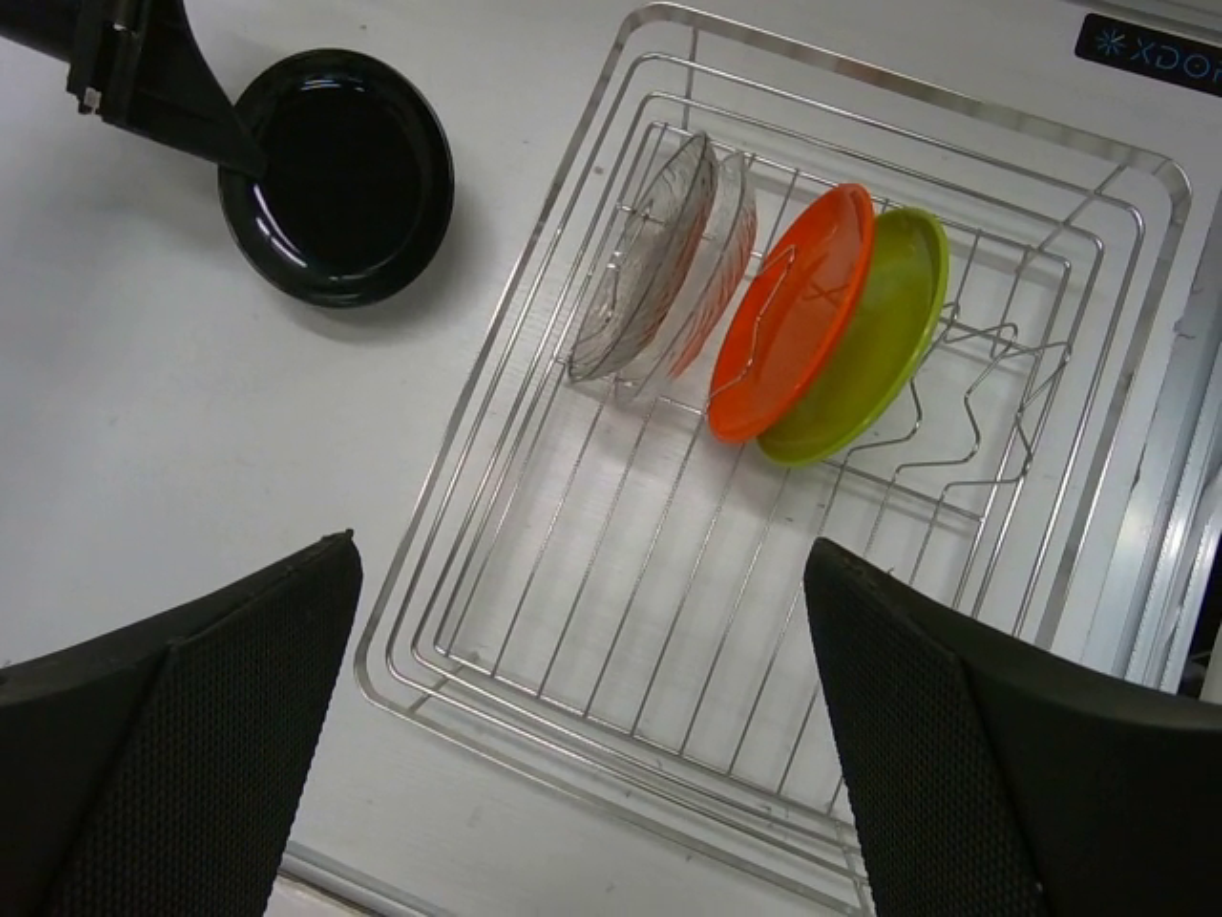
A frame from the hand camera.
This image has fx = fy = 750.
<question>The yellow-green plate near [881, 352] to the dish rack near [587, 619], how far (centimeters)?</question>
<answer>23.8</answer>
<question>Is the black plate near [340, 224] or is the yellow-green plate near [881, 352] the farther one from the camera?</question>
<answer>black plate</answer>
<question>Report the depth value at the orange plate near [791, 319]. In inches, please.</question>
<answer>16.1</answer>
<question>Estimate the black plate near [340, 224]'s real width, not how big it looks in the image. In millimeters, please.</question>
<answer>120</answer>
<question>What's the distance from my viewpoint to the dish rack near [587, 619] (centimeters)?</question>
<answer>47.2</answer>
